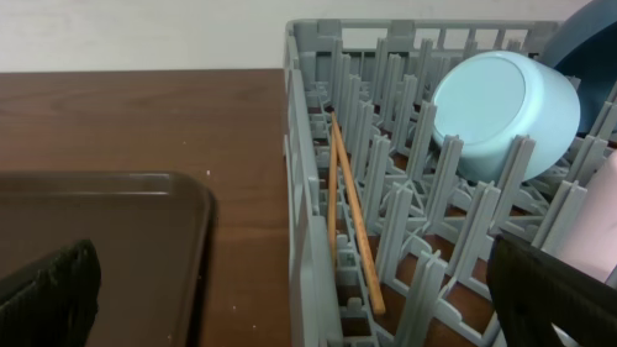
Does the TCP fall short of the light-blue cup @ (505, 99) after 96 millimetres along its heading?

Yes.

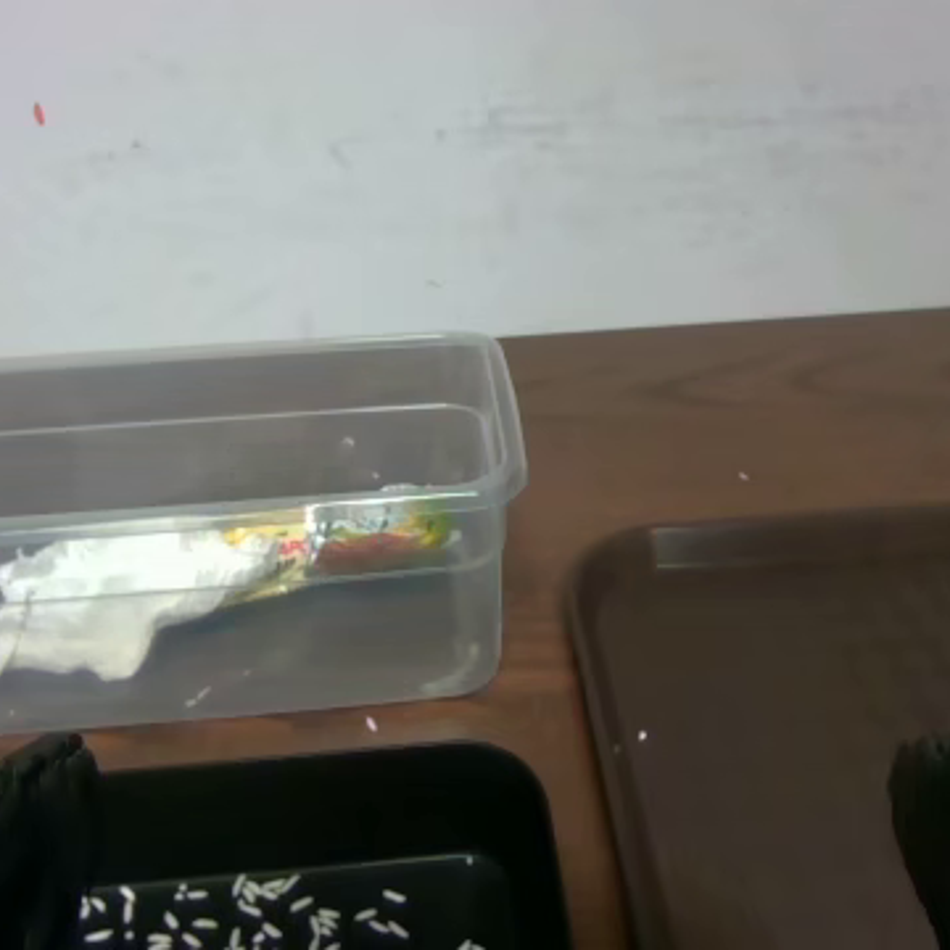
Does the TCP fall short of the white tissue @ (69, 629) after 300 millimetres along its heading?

No.

